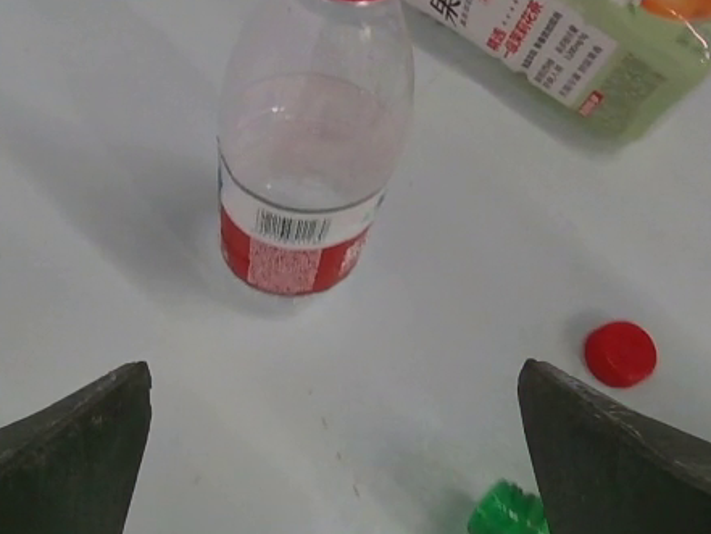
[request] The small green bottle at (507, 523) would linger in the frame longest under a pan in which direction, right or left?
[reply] Right
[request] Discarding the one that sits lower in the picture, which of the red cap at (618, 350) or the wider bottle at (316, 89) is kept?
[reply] The wider bottle
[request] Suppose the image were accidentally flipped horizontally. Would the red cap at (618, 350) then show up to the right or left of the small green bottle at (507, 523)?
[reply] Left
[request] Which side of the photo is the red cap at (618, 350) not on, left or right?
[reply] Left
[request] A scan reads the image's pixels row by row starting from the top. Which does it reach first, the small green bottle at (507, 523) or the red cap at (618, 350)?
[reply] The red cap
